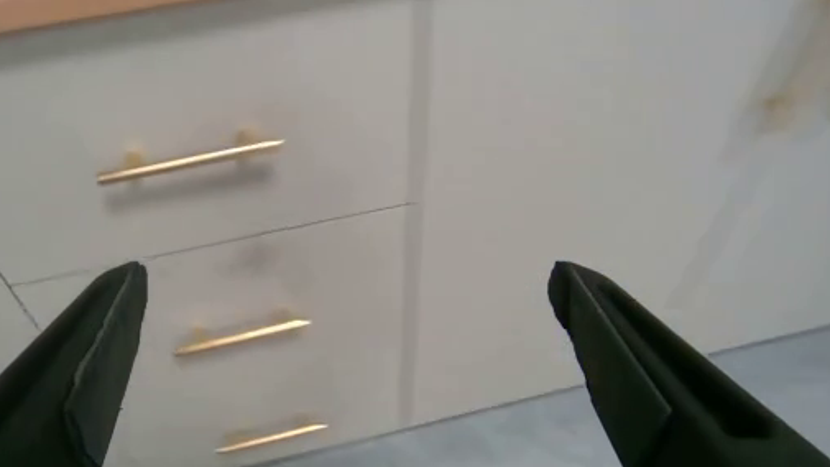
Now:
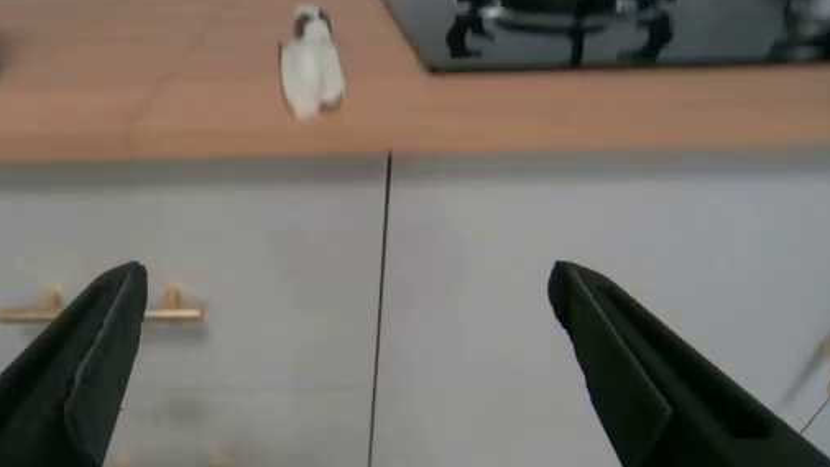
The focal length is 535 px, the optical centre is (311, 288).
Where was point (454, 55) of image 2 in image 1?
out of view
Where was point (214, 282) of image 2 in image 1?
[281, 119]
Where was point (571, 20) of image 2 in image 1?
out of view
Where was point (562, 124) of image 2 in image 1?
out of view
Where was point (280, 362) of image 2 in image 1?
[331, 192]
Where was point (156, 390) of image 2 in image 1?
[229, 239]
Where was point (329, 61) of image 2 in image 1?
out of view
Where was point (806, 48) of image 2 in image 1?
out of view
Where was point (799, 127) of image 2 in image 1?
out of view
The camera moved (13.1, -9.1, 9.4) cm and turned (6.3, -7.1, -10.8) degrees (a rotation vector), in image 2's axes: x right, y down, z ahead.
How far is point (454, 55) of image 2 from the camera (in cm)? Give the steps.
Same point in image 1: out of view, so can't triangulate
Depth: about 38.5 cm
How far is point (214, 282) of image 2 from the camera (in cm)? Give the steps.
Same point in image 1: (281, 119)
Lens distortion: small
With the camera's turn undone = (281, 119) rotated by (-6.3, 7.1, 10.8) degrees = (373, 185)
Shift in x = 373 - 214 = 159 px
Pixels from centre = 373 - 311 = 62 px
Depth = (focal length * move right - pixels from centre * move ahead) / shift = (535 * 13.1 - 62 * 9.4) / 159 = (7008.5 - 582.8) / 159 = 6425.7 / 159 = 40.4 cm
